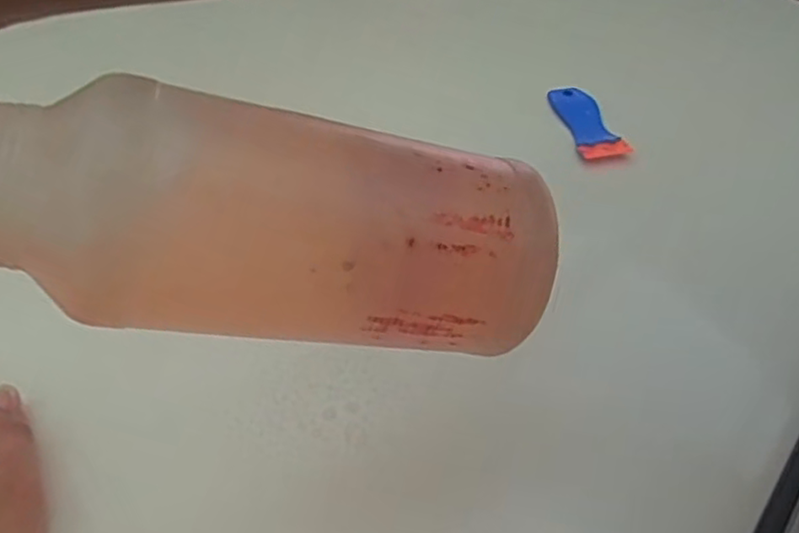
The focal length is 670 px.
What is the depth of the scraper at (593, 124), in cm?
53.5
